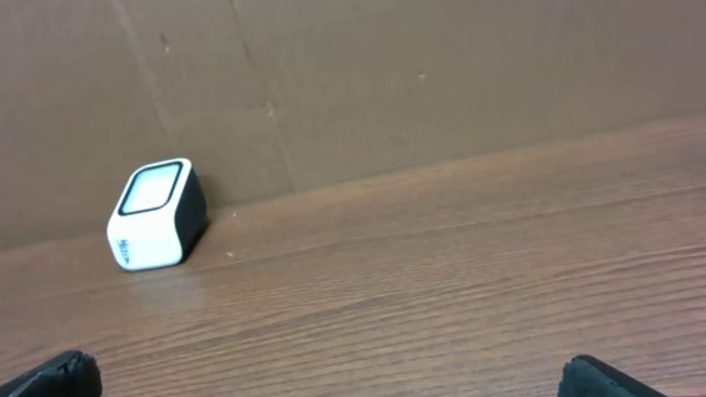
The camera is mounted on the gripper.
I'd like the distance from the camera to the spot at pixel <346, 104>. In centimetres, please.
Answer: 59.8 cm
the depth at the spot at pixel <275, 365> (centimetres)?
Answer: 36.4 cm
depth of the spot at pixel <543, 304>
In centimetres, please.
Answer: 35.4 cm
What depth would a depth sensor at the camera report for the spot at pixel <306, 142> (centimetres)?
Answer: 62.6 cm
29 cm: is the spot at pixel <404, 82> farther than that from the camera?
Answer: yep
